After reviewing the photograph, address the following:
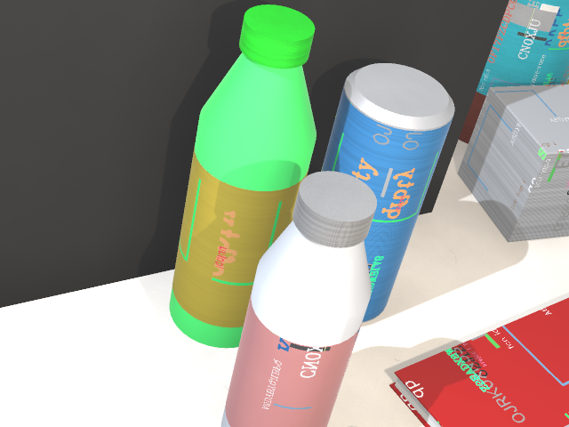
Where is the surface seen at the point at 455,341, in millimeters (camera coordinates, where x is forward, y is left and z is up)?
(531, -92, -69)

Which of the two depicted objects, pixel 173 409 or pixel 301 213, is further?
pixel 173 409

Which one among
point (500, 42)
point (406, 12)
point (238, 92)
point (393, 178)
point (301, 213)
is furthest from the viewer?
point (500, 42)

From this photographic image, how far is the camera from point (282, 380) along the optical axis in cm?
40.3

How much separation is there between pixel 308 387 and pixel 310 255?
0.210 feet

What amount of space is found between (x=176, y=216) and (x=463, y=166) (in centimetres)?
22.3

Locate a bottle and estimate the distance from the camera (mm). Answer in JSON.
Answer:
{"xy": [244, 174], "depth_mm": 427}

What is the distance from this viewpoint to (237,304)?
477mm

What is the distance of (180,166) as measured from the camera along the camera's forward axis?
19.15 inches

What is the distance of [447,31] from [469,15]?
0.014 m

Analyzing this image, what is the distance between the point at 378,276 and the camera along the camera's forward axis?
501 mm

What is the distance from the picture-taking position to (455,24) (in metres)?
0.516

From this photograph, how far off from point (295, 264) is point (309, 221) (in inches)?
0.81

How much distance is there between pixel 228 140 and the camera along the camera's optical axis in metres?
0.422

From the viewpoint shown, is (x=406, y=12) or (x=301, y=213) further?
(x=406, y=12)

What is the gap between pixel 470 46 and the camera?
0.534 meters

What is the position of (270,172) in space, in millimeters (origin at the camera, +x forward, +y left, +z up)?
(427, 6, 18)

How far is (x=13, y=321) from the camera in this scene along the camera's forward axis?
1.586ft
